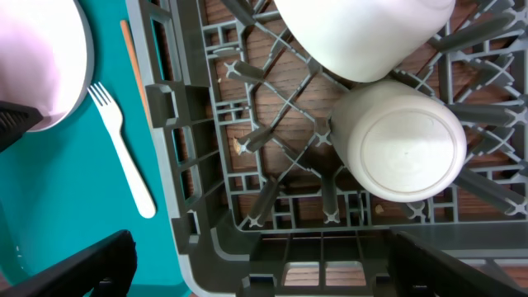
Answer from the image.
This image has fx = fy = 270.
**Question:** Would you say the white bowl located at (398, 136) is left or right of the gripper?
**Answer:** right

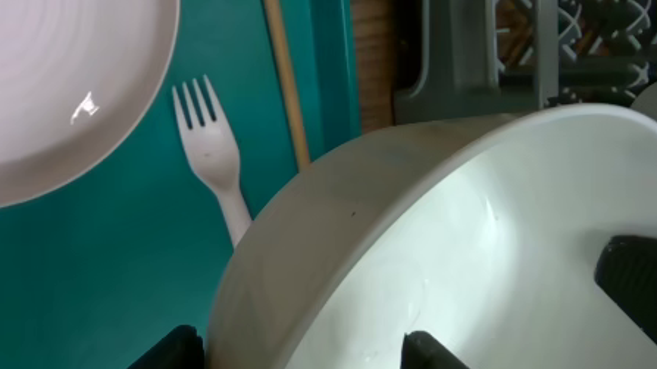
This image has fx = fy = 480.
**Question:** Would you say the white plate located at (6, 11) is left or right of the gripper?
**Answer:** left

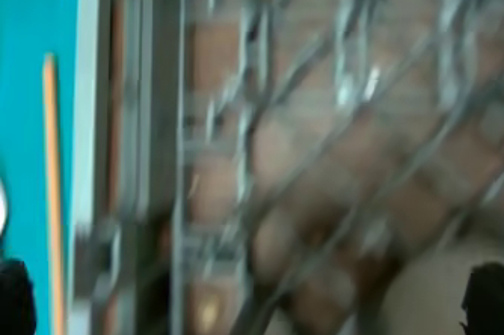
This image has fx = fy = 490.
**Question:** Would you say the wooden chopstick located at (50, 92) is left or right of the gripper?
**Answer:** left

